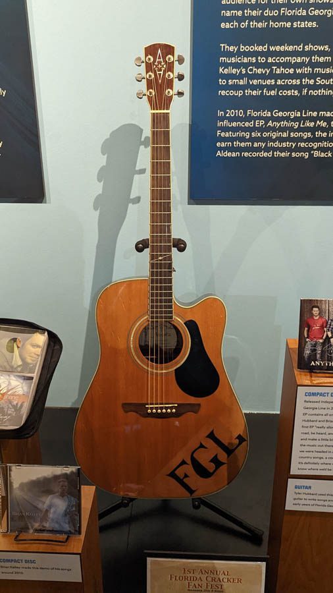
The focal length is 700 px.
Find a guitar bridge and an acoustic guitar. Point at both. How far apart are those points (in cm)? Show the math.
Guitar bridge: pixel (160, 409), depth ≈ 161.7 cm
Acoustic guitar: pixel (159, 356), depth ≈ 160.6 cm
Gap across the image ≈ 12.3 cm
Depth gap = 161.7 − 160.6 = 1.1 cm
Straight-line distance = √(gap across the image² + depth gap²) = √(12.3² + 1.1²) = 12.3 cm
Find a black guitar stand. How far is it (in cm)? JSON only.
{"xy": [197, 507], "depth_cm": 164.9}
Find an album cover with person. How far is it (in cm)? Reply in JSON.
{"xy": [44, 499], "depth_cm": 129.5}
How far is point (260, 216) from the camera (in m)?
1.82
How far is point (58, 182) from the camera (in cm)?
181.2
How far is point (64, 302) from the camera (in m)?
1.95
